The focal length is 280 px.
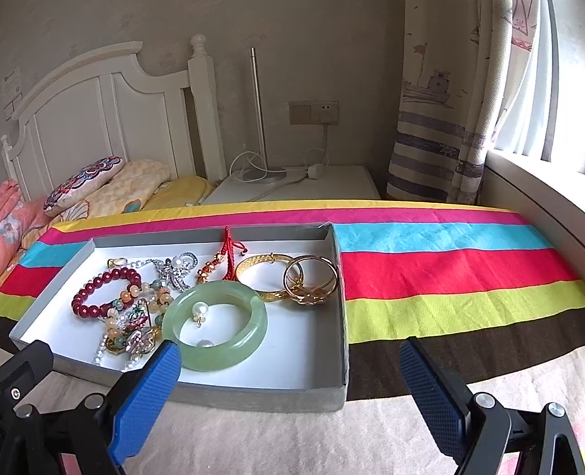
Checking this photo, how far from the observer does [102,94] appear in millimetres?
901

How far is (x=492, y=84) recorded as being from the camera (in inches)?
13.28

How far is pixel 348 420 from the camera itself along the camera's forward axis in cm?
13.4

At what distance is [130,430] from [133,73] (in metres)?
1.23

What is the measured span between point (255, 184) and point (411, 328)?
780mm

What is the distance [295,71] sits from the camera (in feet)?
2.89

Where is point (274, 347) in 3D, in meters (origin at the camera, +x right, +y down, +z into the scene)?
(-0.012, 0.075, 0.183)

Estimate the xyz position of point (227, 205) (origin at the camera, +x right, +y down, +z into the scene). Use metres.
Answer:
(-0.094, -0.048, 0.405)

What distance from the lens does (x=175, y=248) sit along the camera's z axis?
288mm

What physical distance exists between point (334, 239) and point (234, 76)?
92.7 centimetres

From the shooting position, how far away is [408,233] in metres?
0.31

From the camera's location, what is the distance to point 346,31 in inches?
30.82

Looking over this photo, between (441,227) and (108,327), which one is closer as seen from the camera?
(108,327)

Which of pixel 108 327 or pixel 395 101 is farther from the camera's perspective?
pixel 395 101

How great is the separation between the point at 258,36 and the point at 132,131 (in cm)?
62.6

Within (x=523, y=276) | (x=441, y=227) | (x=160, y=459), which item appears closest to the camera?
(x=160, y=459)

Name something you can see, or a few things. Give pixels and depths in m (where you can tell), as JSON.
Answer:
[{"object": "shallow grey cardboard tray", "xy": [337, 311]}, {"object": "striped cloth", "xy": [450, 302], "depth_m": 0.208}]

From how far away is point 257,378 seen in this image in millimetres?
162
